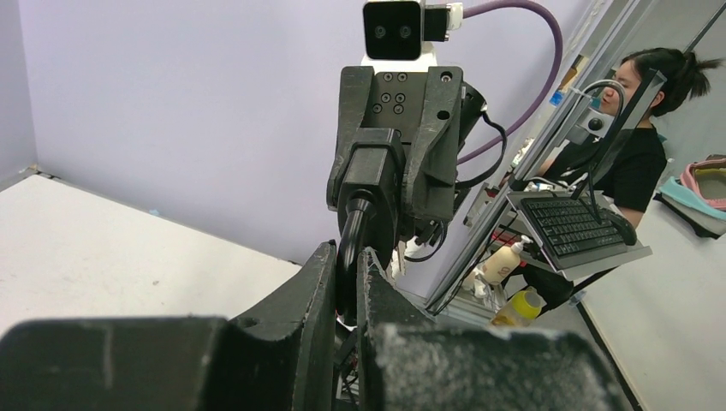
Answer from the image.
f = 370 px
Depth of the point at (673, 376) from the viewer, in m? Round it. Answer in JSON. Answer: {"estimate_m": 2.0}
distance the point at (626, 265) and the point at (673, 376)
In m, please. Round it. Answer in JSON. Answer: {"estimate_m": 0.7}
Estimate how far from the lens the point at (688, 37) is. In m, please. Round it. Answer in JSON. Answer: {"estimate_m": 2.4}
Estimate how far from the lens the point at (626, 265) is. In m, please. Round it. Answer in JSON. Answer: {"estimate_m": 2.5}
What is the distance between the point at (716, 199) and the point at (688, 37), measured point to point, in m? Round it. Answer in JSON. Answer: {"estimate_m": 1.1}
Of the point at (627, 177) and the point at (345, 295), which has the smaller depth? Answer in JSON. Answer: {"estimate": "point at (345, 295)"}
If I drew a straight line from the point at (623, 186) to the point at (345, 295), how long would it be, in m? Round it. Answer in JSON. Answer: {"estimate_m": 1.4}
